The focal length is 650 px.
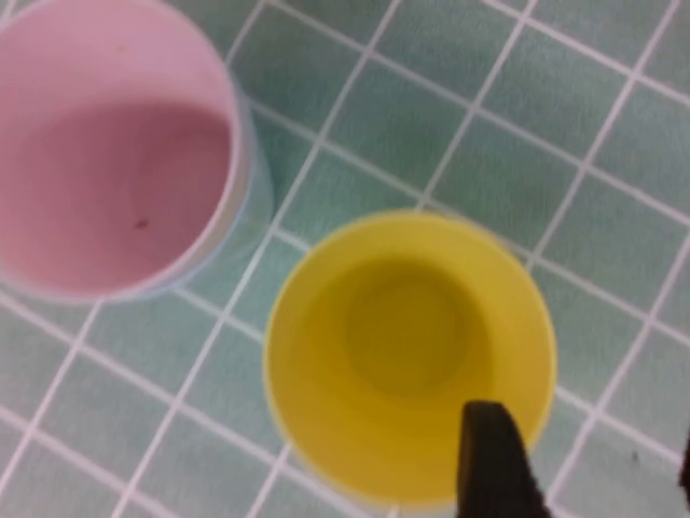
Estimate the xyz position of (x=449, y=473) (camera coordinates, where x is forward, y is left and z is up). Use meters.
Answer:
(0.186, -0.032, -0.059)

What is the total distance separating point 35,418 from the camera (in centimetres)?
27.2

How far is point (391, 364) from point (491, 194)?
0.077 m

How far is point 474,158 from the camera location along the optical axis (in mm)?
258

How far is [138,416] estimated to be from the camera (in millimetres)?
267

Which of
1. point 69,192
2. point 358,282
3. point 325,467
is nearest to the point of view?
point 325,467

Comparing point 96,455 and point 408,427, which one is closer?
point 408,427

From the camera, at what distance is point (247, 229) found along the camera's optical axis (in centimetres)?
21.7

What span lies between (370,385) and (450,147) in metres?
0.099

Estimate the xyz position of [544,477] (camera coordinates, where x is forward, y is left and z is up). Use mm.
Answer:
(253, -80, -81)

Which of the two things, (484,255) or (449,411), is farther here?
(449,411)

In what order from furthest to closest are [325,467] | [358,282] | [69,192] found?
[358,282], [69,192], [325,467]

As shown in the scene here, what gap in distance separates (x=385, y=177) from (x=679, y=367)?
0.134 m

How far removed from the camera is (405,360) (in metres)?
0.255

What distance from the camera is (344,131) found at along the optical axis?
10.33 inches

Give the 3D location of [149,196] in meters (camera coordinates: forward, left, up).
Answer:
(0.264, 0.075, 0.028)

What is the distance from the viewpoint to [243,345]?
0.865ft

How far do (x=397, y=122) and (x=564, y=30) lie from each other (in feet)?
0.242

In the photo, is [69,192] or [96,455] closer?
[69,192]

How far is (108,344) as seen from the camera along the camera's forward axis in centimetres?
26.9

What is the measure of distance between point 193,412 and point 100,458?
4.3 centimetres

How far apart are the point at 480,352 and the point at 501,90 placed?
10.4 centimetres

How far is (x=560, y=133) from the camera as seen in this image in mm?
256
